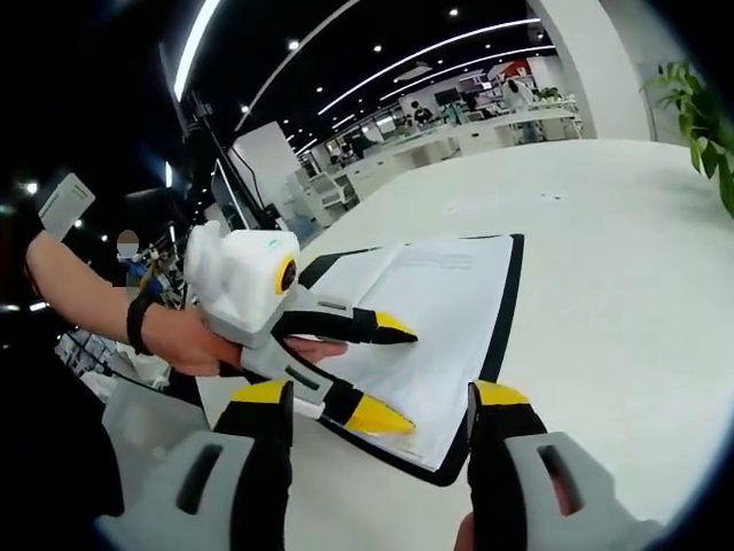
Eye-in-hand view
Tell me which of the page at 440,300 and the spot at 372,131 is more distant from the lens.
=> The spot at 372,131, it's more distant.
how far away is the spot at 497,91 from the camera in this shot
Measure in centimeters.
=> The camera is 313.4 centimeters from the spot at 497,91.
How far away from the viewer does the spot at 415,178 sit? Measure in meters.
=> Depth: 0.887 meters.
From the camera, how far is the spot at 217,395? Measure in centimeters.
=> Somewhere near 32.2 centimeters.
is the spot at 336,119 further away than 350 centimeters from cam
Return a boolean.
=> true
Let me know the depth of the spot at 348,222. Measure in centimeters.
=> Approximately 78.0 centimeters.
